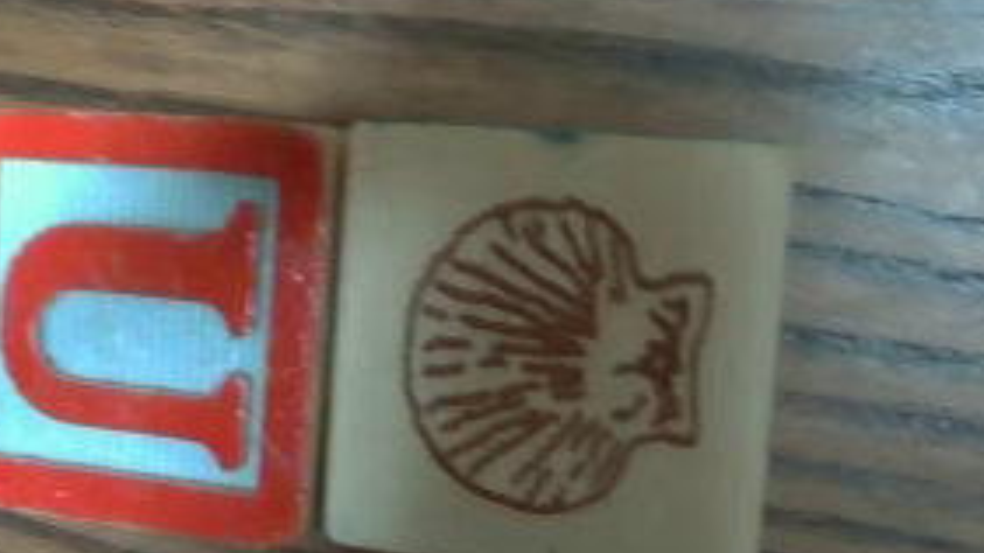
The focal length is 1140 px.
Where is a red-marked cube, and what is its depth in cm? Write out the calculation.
Location: (138, 225)
Endpoints: (124, 524), (146, 115)
Size in pixels = sqrt((146 - 124)^2 + (524 - 115)^2) = 410 px
Actual size: about 3.0 cm
Depth = focal length * actual size / size in pixels = 1140 * 3.0 / 410 = 8.3 cm
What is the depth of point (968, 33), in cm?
9.5
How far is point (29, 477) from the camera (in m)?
0.085
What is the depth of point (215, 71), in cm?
11.1
